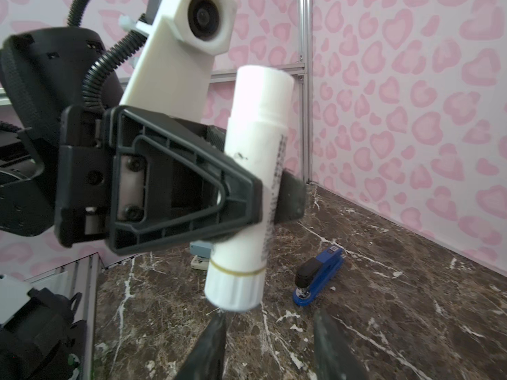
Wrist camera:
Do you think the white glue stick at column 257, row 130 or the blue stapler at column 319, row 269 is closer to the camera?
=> The white glue stick.
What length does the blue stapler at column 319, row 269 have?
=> 14.2cm.
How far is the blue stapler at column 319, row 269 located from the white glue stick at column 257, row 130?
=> 42.3cm.
